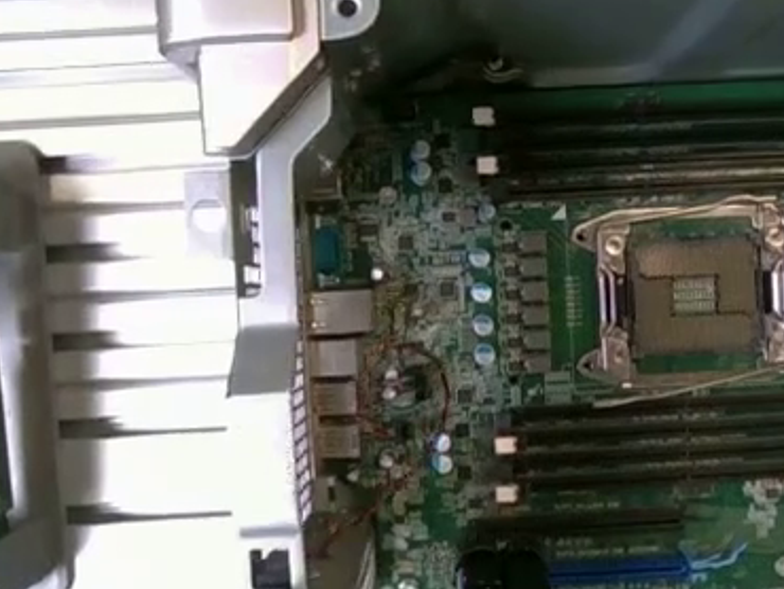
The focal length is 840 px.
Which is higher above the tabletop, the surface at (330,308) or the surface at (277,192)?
surface at (277,192)
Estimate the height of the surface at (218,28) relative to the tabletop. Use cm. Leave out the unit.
16.1
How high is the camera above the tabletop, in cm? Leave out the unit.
37.0
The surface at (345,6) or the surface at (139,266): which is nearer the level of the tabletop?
surface at (139,266)
